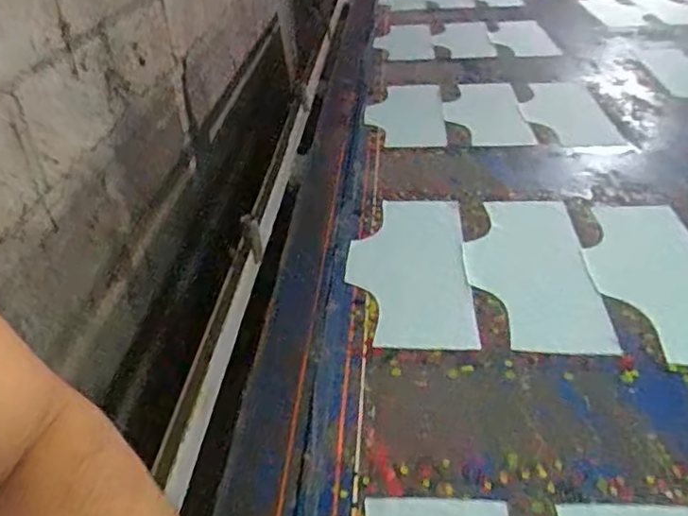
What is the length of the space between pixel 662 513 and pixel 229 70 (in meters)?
1.88

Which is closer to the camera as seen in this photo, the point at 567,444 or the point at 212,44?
the point at 567,444

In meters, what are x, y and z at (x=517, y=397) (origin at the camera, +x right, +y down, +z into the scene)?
(0.168, 0.135, 0.585)

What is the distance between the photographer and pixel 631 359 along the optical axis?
0.63m

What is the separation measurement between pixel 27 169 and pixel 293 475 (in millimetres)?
769

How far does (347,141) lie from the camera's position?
1167mm

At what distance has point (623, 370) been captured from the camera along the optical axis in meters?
0.62

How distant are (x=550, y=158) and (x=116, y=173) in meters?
0.93

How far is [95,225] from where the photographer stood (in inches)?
50.22

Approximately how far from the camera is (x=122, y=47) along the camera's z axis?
1.39 metres

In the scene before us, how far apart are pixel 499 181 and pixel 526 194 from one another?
1.86 inches

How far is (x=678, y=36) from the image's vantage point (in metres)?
1.98

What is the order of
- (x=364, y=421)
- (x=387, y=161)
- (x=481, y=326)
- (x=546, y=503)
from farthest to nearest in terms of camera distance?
(x=387, y=161), (x=481, y=326), (x=364, y=421), (x=546, y=503)

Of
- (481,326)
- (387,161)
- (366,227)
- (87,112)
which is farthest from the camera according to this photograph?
(87,112)

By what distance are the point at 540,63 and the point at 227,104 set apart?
103.6cm

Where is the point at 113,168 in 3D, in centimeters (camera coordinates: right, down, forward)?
(-51.7, -20.1, 134.1)

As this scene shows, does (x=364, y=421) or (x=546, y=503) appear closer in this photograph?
(x=546, y=503)

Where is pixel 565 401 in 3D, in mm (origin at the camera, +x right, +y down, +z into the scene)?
(213, 137, 579)

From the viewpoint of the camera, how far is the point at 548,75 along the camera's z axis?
60.38 inches

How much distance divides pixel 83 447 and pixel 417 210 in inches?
24.73

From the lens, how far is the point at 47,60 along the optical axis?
1102 millimetres

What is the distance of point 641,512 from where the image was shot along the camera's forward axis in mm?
488
